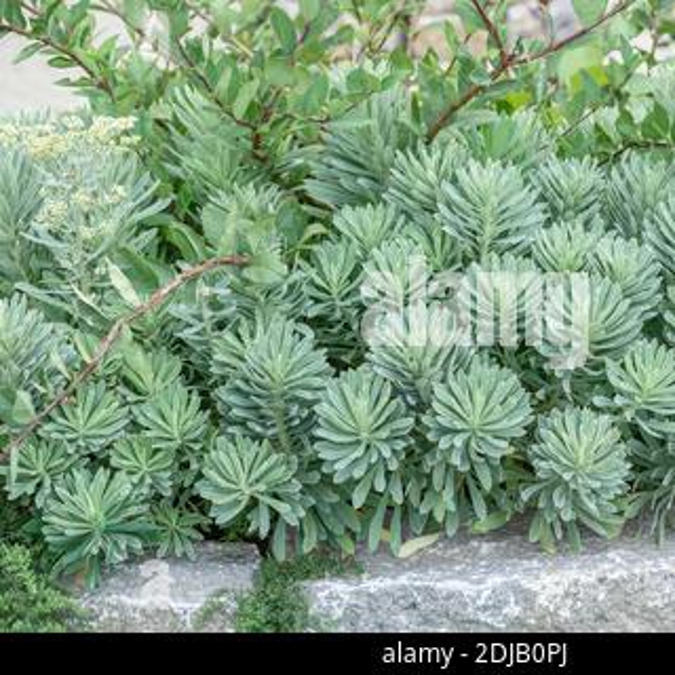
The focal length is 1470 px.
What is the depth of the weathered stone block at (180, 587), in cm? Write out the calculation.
Opposite edges: (85, 613), (259, 564)
Actual size ≈ 31.2 cm
Size in the image = √((259 - 85)² + (613 - 564)²) = 181 px
Distance = focal length · actual size / size in the image = 1470 · 31.2 / 181 = 253.4 cm
